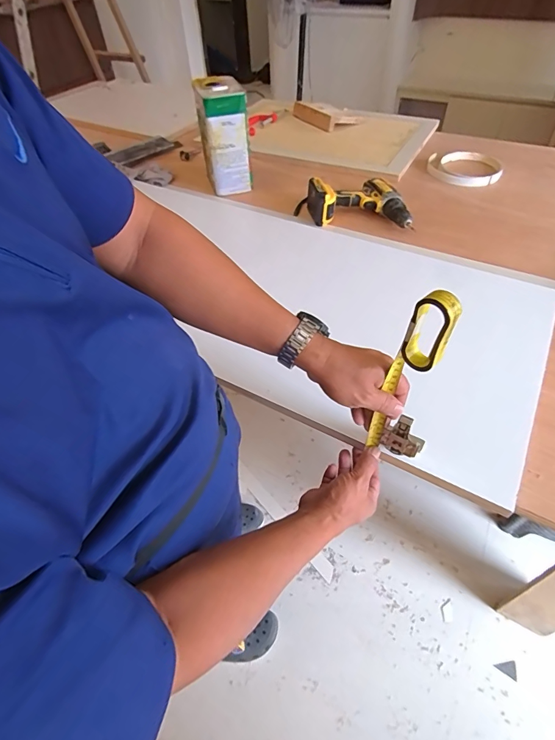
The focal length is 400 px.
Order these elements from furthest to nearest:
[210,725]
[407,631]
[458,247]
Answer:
[407,631] > [210,725] > [458,247]

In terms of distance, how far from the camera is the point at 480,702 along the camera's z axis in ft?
3.155

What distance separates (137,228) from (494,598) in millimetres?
1269

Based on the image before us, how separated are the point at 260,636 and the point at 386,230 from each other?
3.449ft

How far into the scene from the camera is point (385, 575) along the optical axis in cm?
114.6

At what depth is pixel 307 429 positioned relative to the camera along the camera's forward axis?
145.9 centimetres

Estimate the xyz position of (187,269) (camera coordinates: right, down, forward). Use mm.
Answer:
(-89, -100, 397)

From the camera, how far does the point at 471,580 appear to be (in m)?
1.130

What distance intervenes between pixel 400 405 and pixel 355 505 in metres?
0.128

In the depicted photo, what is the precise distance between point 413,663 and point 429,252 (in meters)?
1.002

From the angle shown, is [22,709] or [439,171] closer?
[22,709]

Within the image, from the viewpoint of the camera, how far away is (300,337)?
423mm

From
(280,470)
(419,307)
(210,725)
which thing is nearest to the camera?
(419,307)

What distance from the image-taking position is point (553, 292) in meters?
0.728

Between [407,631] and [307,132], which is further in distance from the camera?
[307,132]

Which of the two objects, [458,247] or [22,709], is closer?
[22,709]

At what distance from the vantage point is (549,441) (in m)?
0.558

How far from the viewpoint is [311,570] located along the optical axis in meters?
1.159

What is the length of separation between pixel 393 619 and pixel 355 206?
1.076 meters

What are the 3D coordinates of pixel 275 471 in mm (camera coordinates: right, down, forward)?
(-5, 344, 1362)

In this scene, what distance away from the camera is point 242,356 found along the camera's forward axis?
661 mm

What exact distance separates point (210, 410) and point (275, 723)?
3.265ft

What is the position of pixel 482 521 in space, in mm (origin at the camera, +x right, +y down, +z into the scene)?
(631, 466, 1238)
